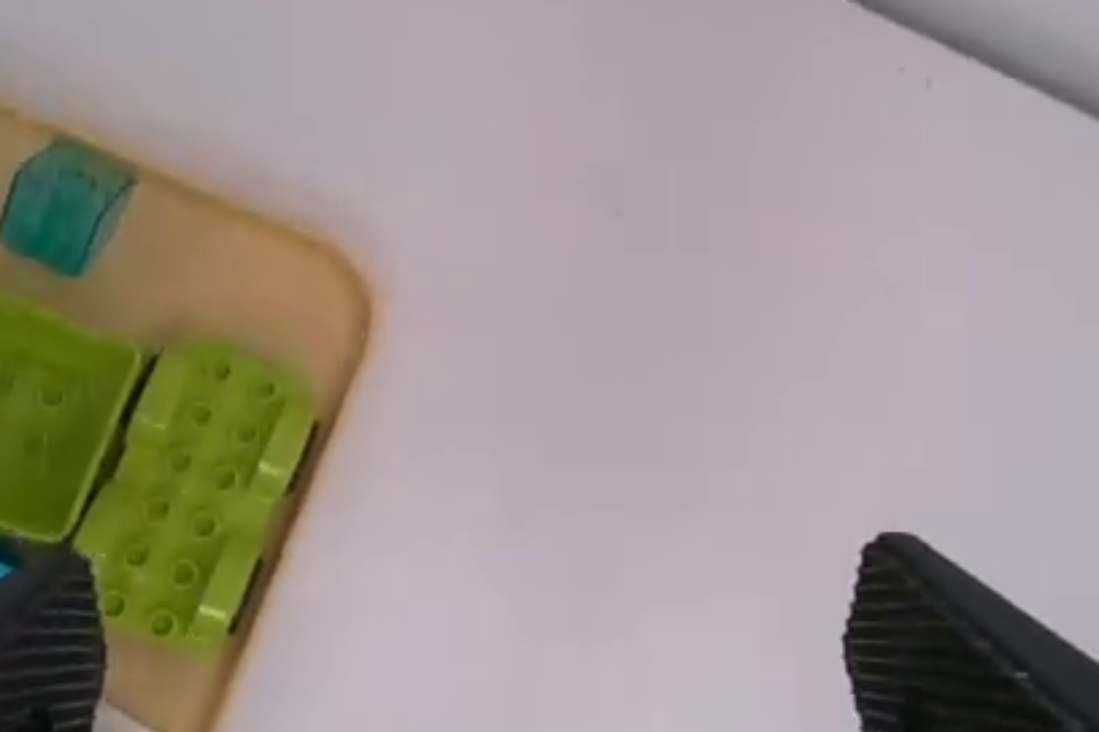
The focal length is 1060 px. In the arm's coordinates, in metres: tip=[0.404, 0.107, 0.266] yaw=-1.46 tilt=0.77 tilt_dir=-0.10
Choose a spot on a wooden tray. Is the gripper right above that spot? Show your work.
Wooden tray: pixel (276, 274)
Going straight down, the gripper lands at: (311, 550)
Offset right in the picture ~ -0.017 m
Offset up in the picture ~ 0.099 m
Picture right, in the arm's axes = (cos(yaw), sin(yaw)) = (cos(-1.46), sin(-1.46)) = (0.111, -0.994)
Picture up, in the arm's axes = (-sin(yaw), cos(yaw)) = (0.994, 0.111)
Move = offset right * picture right + offset up * picture up = -0.017 * (0.111, -0.994) + 0.099 * (0.994, 0.111) = (0.097, 0.028) m
Target = tip + move = (0.404, 0.107) + (0.097, 0.028) = (0.501, 0.135) m
Distance to move = sqrt(0.097**2 + 0.028**2) = 0.101 m
Lined up (within 0.02 m)? 0.101 >= 0.02, so no
